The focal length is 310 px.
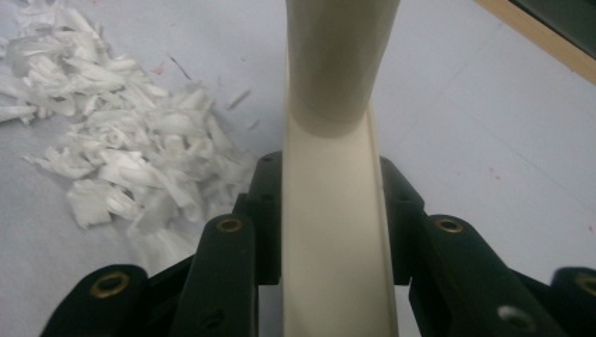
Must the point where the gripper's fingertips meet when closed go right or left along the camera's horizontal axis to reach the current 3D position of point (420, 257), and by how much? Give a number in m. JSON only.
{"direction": "right", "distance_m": 0.020}

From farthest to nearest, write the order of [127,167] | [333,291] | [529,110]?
[529,110], [127,167], [333,291]

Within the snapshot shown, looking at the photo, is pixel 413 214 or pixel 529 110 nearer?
pixel 413 214

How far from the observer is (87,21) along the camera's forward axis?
19.2 centimetres

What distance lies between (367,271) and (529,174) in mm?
212

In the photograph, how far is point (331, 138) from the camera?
0.091m

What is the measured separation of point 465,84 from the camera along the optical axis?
249 millimetres

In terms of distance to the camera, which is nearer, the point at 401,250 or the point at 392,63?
the point at 401,250

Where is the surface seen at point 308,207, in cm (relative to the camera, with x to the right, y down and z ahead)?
(0.3, 1.0, 8.1)

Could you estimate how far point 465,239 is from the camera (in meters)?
0.066

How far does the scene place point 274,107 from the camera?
0.194 metres

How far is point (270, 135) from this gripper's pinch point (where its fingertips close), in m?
0.081

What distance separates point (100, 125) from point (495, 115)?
274mm

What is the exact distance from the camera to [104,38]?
7.43 inches

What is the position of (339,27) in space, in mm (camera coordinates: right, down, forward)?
(9, -30, 64)

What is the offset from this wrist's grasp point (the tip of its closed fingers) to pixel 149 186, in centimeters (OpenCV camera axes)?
(-8.4, 0.2, 4.2)

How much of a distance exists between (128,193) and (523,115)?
11.48 inches

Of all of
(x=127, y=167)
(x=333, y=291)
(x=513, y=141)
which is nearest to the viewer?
(x=333, y=291)

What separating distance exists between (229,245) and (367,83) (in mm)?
54

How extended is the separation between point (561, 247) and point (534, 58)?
192 mm

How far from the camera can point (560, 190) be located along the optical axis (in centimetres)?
22.0

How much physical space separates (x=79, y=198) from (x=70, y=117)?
0.156 feet

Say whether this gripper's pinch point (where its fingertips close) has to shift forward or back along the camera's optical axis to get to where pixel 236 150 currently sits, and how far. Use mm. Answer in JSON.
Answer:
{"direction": "forward", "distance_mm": 62}

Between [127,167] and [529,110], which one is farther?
[529,110]

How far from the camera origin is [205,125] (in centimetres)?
17.7

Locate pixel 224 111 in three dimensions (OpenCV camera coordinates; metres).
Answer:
(-0.044, -0.034, 0.184)

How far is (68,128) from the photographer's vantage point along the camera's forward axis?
15.7cm
